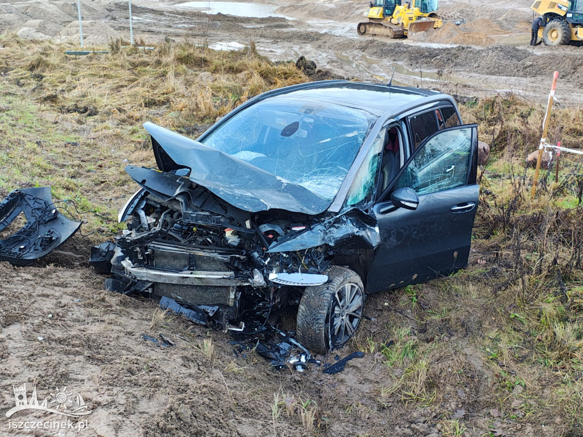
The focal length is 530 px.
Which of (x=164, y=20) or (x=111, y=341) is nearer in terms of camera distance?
(x=111, y=341)

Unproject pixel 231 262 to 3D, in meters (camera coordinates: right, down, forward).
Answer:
(-0.42, 0.31, 3.70)

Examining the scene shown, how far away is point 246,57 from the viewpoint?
16453 millimetres

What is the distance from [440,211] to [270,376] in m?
2.03

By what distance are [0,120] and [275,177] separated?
24.2 ft

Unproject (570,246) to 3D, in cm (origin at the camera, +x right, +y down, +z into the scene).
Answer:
(292, 29, 553)

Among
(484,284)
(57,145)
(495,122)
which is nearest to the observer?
(484,284)

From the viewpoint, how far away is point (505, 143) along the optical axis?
9.50 meters

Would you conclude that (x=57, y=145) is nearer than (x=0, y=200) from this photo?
No

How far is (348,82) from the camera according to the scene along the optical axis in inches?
228

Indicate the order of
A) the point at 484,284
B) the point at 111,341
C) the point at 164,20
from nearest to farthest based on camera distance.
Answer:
the point at 111,341 < the point at 484,284 < the point at 164,20

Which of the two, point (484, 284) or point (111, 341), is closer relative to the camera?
point (111, 341)

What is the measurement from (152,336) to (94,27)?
24184 mm

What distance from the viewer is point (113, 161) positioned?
8.11 meters

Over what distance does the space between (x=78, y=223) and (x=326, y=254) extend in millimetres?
2336

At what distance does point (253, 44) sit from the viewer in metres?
17.2

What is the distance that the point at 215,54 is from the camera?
56.3 ft

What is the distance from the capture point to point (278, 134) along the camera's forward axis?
4.73m

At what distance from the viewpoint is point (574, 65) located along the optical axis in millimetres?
19000

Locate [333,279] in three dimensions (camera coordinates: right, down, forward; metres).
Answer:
(0.31, 0.46, 3.95)

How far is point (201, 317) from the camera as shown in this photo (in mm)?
3979

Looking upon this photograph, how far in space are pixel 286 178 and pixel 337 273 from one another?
88 centimetres

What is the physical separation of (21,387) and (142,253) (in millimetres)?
1402
